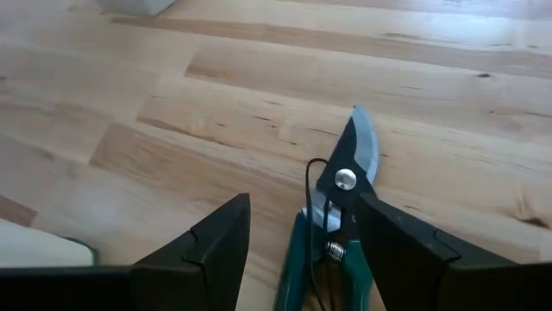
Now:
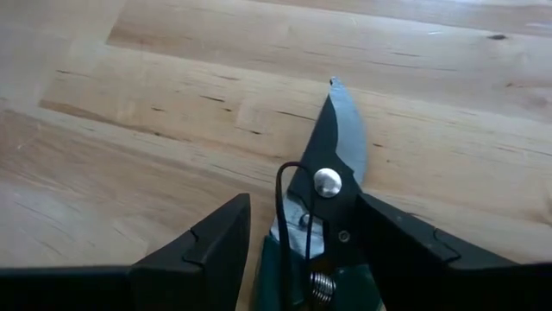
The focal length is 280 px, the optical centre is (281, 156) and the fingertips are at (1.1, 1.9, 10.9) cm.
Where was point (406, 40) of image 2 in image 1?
[411, 76]
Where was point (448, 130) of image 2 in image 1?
[441, 145]
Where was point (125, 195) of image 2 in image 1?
[195, 186]
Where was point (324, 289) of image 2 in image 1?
[337, 253]
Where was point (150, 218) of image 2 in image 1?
[213, 203]
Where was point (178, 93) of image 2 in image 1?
[237, 113]
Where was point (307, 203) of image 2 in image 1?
[330, 193]
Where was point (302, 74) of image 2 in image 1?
[330, 101]
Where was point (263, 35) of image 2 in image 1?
[300, 72]
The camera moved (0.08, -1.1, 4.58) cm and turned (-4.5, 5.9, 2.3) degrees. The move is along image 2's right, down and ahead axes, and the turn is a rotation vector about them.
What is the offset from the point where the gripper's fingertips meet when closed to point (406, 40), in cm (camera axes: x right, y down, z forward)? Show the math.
Match in image 1: (411, 76)
Lens distortion: small
Corrected for the turn = (411, 76) rotated by (4.5, -5.9, -2.3) degrees = (377, 51)
Parallax in x = 377 - 406 = -29 px
Pixels from centre = 377 - 281 = 96 px
Depth = (focal length · move right - pixels from centre · move ahead) / parallax = (280 · 0.08 - 96 · 4.58) / (-29) = (22.4 - 439.68) / (-29) = -417.28 / (-29) = 14.4 cm
Right of the camera = (x - centre x) · depth / focal length = (406 - 281) · 14.4 / 280 = 6.4 cm
Down from the camera = (y - centre y) · depth / focal length = (40 - 156) · 14.4 / 280 = -6.0 cm
From the fingertips = (right, down, depth) - fingertips = (6.4, -6.0, 14.4) - (1.1, 1.9, 10.9) = (5.3, -7.9, 3.5) cm
Between the fingers? no
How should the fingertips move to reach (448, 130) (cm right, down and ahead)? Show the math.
Match in image 1: (441, 145)
Lens distortion: small
Corrected for the turn = (441, 145) rotated by (4.5, -5.9, -2.3) degrees = (405, 118)
Parallax in x = 405 - 448 = -43 px
Pixels from centre = 405 - 281 = 124 px
Depth = (focal length · move right - pixels from centre · move ahead) / parallax = (280 · 0.08 - 124 · 4.58) / (-43) = (22.4 - 567.92) / (-43) = -545.52 / (-43) = 12.7 cm
Right of the camera = (x - centre x) · depth / focal length = (448 - 281) · 12.7 / 280 = 7.6 cm
Down from the camera = (y - centre y) · depth / focal length = (130 - 156) · 12.7 / 280 = -1.2 cm
From the fingertips = (right, down, depth) - fingertips = (7.6, -1.2, 12.7) - (1.1, 1.9, 10.9) = (6.5, -3.1, 1.8) cm
Between the fingers? no
